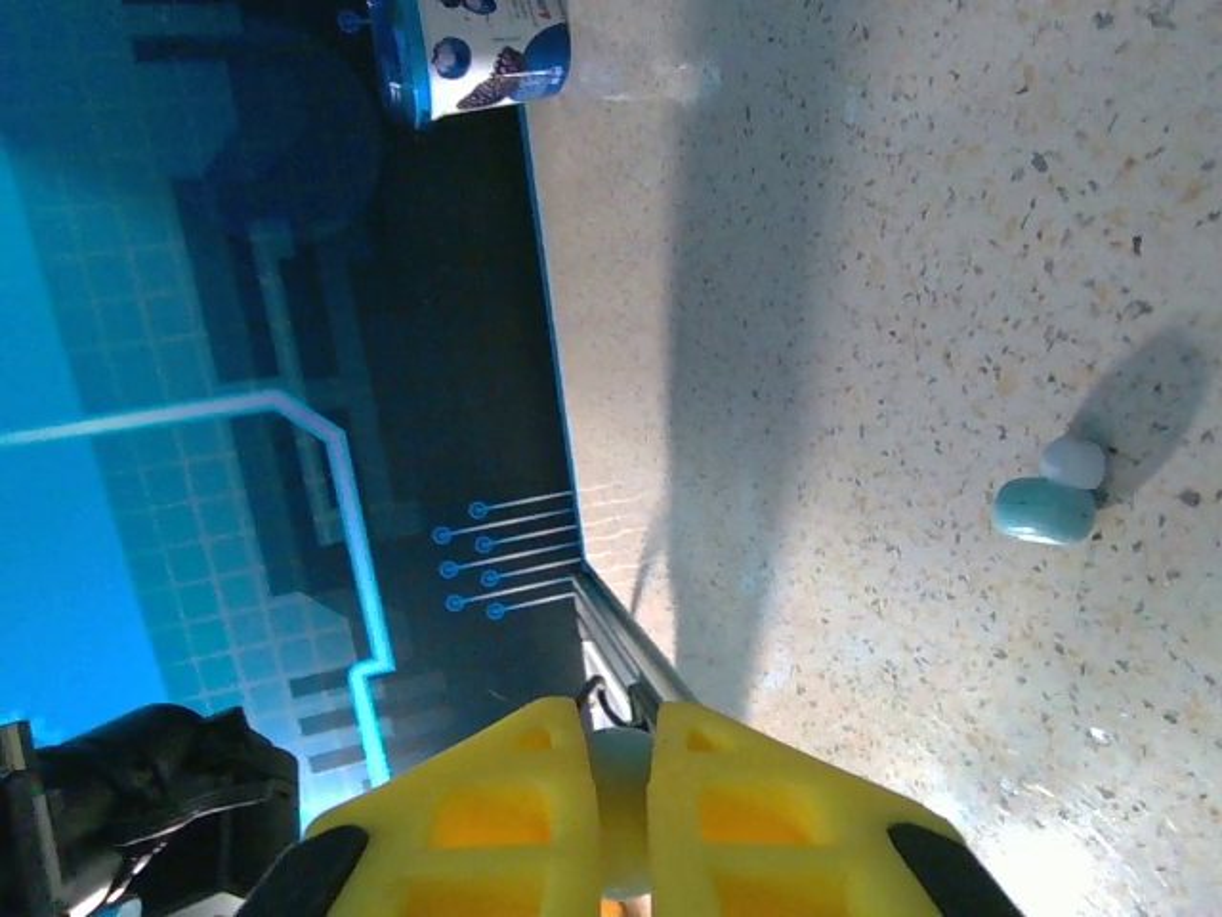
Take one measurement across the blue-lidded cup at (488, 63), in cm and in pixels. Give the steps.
Real size ≈ 12.1 cm
Edges: (379, 63), (569, 63)
Apparent size = 569 - 379 = 190 px
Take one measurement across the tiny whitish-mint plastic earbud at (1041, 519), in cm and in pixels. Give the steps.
Real size ≈ 1.3 cm
Edges: (1036, 541), (1051, 482)
Apparent size = √((1051 - 1036)² + (541 - 482)²) = 61 px
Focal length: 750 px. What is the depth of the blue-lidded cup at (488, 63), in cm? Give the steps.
Distance from the camera = focal length · real size / apparent size = 750 · 12.1 / 190 = 47.8 cm
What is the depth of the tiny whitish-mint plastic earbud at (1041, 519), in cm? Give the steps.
Distance from the camera = focal length · real size / apparent size = 750 · 1.3 / 61 = 16.0 cm
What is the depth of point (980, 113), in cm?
16.9
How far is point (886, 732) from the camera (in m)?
0.25
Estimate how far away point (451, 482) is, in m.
0.73
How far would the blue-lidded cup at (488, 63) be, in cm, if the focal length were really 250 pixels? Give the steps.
Distance from the camera = focal length · real size / apparent size = 250 · 12.1 / 190 = 15.9 cm
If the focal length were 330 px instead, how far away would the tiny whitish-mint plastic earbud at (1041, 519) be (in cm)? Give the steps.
Distance from the camera = focal length · real size / apparent size = 330 · 1.3 / 61 = 7.0 cm
